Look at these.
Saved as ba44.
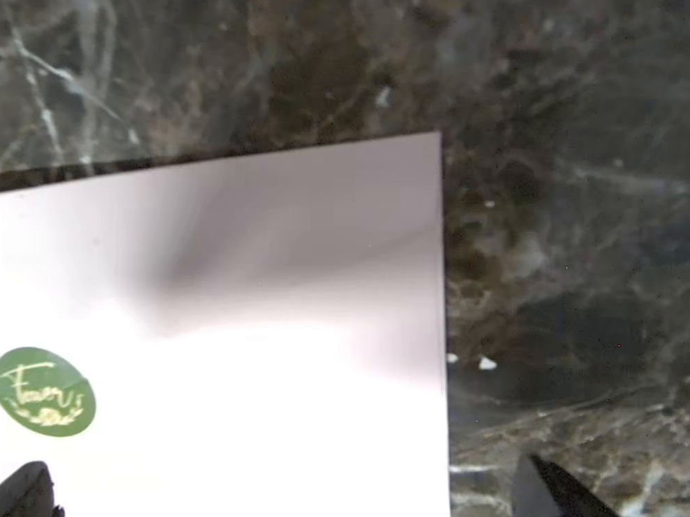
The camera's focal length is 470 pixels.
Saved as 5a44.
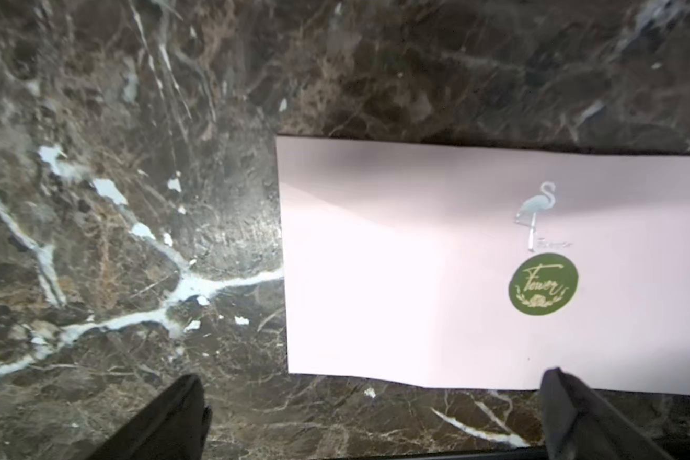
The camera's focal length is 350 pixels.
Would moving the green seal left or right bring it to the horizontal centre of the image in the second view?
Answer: left
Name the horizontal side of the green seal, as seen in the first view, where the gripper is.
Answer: right
